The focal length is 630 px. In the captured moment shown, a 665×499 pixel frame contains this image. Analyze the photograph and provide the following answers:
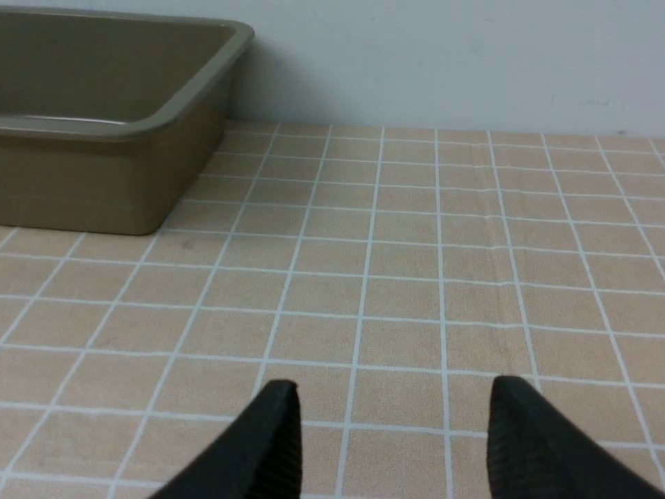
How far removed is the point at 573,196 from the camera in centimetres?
48.0

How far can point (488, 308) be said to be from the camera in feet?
1.217

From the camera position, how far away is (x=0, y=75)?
58.5cm

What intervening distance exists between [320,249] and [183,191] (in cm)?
12.5

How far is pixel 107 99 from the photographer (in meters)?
0.580

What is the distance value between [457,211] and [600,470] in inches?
15.45

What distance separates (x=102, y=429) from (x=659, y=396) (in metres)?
0.276

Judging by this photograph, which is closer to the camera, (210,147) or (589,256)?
(589,256)

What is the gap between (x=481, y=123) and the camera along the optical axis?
0.578 m

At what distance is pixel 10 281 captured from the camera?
0.399 metres

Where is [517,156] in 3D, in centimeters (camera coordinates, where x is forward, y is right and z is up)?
(53.9, 16.1, 8.1)

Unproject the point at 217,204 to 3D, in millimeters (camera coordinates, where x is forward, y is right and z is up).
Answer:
(472, -85, 33)

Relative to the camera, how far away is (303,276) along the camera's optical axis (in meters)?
0.400

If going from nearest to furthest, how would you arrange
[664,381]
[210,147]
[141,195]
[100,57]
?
[664,381], [141,195], [210,147], [100,57]

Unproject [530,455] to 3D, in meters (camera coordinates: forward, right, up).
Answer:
(0.092, 0.030, -0.031)

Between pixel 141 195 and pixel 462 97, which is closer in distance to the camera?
pixel 141 195

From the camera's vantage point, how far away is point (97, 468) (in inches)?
11.28

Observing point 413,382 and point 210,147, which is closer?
point 413,382

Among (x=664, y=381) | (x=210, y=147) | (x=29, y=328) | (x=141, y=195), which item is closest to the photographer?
(x=664, y=381)

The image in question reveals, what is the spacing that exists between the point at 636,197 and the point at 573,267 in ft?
0.391

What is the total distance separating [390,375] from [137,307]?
15.5 cm

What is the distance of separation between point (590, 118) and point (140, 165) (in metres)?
0.397

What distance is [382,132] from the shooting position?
0.580 metres
